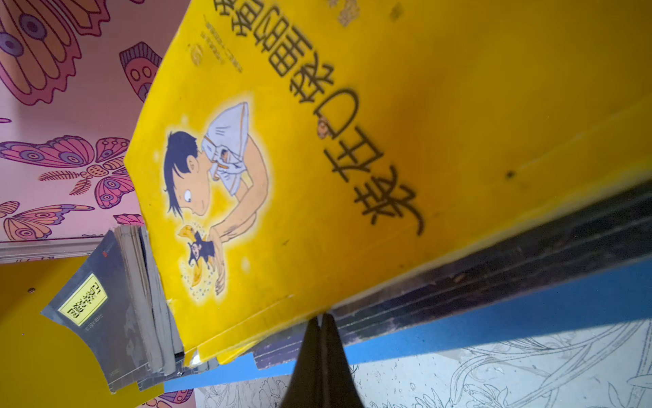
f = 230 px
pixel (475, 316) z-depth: 9.3 centimeters
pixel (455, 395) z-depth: 21.8 centimeters
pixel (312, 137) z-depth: 8.0 centimeters
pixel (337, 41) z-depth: 7.3 centimeters
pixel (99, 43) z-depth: 28.6 centimeters
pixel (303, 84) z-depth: 8.1 centimeters
